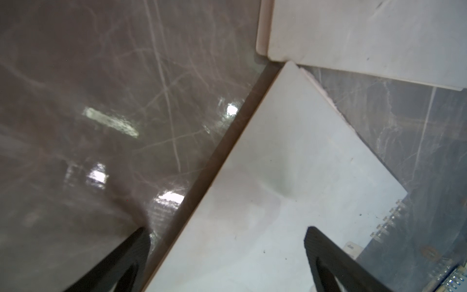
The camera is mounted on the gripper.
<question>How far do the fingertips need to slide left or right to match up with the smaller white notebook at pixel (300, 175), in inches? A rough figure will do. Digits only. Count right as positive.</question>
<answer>+2</answer>
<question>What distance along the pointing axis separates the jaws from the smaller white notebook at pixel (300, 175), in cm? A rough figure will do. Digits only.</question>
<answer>3</answer>
